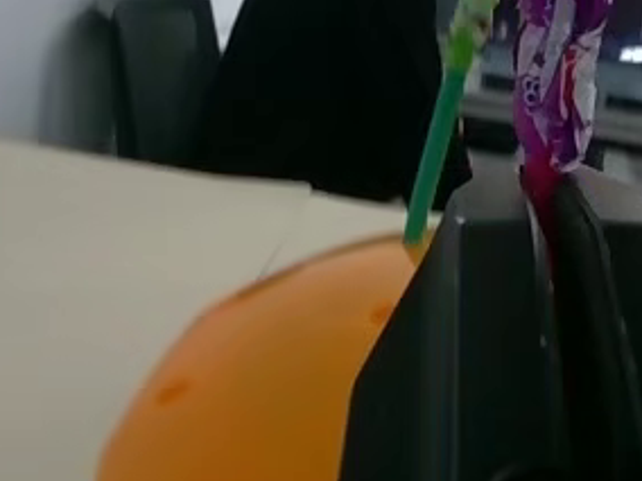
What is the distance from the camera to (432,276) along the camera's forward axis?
71 mm

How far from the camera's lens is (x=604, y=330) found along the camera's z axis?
0.07 meters

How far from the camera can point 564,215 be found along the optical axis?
0.277 feet

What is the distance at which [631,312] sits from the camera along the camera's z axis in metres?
0.07

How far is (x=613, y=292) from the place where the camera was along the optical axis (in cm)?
6.8

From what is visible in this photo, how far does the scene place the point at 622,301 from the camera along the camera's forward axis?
0.221 feet

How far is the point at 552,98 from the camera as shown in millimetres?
94
